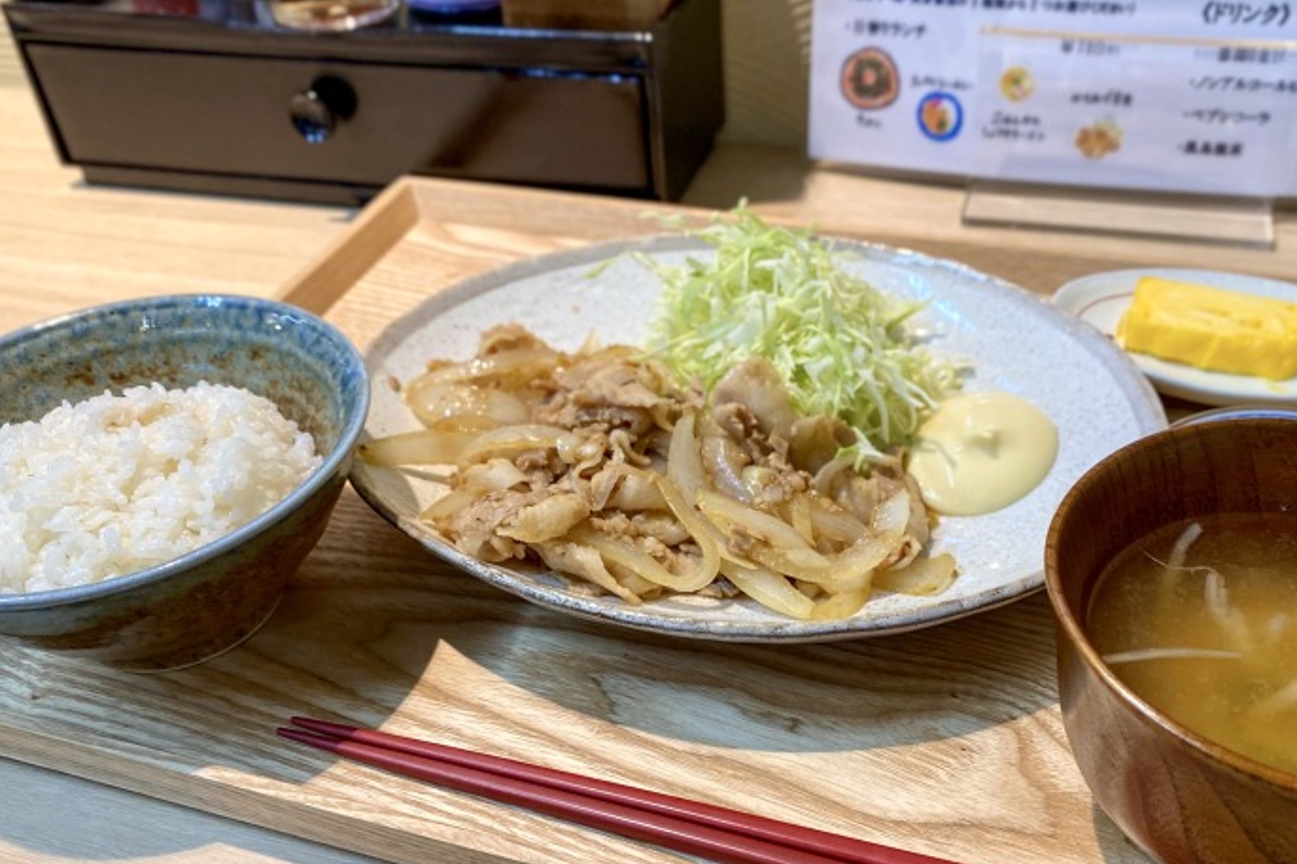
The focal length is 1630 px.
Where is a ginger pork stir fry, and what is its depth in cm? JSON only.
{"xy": [662, 483], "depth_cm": 45.3}
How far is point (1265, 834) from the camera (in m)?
0.335
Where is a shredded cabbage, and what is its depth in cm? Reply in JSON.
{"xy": [798, 328], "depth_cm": 52.5}
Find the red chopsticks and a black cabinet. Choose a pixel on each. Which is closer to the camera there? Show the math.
Red chopsticks: pixel (806, 853), depth ≈ 38.4 cm
Black cabinet: pixel (362, 97), depth ≈ 62.8 cm
Comparison: 38.4 < 62.8
Answer: red chopsticks
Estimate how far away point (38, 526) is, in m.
0.408
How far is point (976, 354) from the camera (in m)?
0.530
